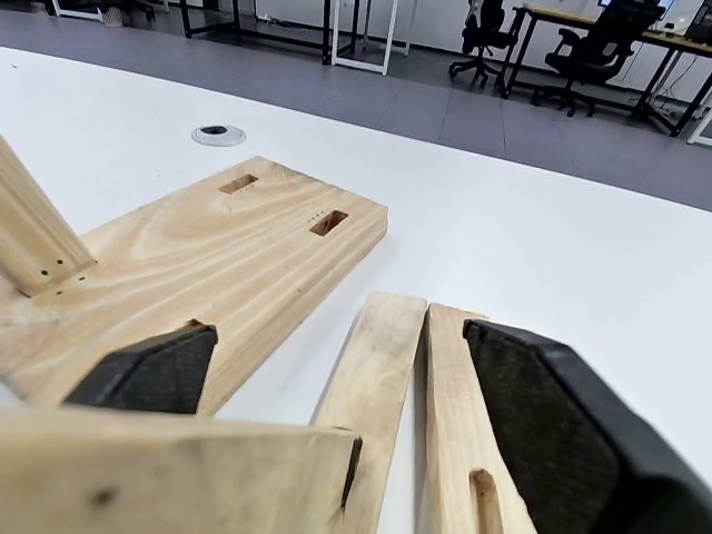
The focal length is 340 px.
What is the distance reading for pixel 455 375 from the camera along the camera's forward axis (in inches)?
6.19

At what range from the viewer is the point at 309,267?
0.19 metres

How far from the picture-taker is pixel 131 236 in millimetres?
192

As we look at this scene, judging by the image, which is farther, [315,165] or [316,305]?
[315,165]

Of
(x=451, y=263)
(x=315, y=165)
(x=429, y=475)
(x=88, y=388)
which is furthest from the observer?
(x=315, y=165)

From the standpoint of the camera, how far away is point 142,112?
15.19 inches

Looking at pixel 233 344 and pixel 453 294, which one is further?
pixel 453 294

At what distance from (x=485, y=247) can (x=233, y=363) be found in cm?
21.5

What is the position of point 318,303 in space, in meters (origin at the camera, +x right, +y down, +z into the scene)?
(-0.020, 0.006, 0.209)

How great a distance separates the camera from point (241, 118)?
1.309 feet

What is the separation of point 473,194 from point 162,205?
0.27 metres

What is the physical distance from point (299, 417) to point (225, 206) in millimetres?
143

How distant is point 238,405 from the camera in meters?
0.17

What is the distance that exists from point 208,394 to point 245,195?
0.14 m

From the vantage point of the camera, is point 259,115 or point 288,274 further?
point 259,115

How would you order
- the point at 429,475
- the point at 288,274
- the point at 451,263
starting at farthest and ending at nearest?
the point at 451,263 → the point at 288,274 → the point at 429,475

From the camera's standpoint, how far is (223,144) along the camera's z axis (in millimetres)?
355

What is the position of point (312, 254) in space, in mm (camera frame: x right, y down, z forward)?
(-23, -24, 198)

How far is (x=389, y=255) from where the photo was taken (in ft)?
0.84

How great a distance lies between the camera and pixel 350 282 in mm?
232

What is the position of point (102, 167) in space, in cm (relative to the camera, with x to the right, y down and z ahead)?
(-22.4, -11.5, 30.5)

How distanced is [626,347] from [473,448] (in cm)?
15.5
